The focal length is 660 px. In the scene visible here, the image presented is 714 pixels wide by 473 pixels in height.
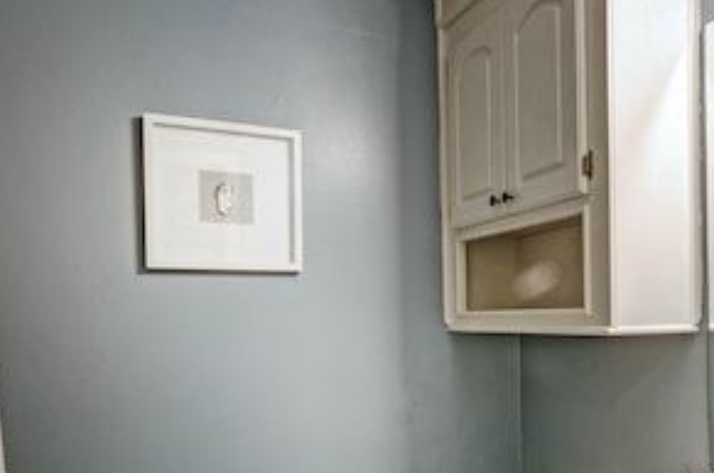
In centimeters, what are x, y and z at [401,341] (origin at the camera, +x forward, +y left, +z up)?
(198, -15, -32)

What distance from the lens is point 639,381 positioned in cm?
153

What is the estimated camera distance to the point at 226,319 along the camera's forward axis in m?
1.85

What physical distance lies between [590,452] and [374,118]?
1.15 meters

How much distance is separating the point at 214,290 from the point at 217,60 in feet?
1.99

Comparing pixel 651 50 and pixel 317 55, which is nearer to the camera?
pixel 651 50

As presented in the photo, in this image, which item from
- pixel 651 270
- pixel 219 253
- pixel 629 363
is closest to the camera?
pixel 651 270

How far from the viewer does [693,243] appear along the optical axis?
1.33m

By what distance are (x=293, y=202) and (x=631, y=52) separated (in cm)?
98

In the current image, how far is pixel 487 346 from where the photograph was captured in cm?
206

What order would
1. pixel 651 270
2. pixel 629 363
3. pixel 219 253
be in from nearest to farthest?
pixel 651 270, pixel 629 363, pixel 219 253

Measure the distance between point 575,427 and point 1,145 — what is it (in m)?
1.59

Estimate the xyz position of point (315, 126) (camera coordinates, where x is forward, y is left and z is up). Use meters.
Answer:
(1.98, 0.09, 0.30)

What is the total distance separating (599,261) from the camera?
51.2 inches

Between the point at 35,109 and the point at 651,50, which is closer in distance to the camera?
the point at 651,50

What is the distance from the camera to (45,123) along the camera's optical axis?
1.79 metres

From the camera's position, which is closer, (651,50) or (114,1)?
(651,50)

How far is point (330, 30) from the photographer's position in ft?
6.64

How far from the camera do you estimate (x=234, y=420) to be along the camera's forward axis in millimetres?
1819

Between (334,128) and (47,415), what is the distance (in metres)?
1.02

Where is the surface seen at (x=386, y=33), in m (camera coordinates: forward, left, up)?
(2.07, -0.11, 0.59)

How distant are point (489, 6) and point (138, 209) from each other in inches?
40.3

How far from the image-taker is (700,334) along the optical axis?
1348 millimetres
